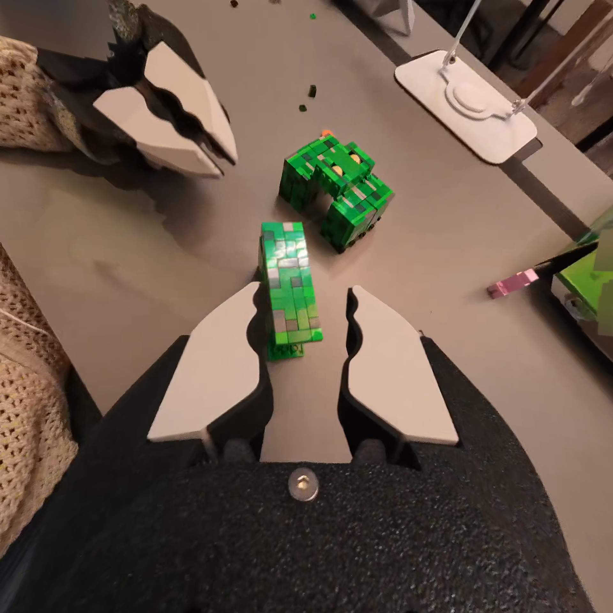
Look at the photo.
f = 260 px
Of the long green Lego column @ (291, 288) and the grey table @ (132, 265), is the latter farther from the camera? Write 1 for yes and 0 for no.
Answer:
1
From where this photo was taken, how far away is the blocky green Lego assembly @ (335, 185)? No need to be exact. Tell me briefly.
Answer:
Depth: 9 inches.
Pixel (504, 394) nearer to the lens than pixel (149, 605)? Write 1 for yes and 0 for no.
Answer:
0
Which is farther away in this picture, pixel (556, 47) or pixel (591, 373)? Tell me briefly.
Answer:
Pixel (556, 47), I'd say.
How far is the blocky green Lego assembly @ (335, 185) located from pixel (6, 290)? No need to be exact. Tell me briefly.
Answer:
13 inches
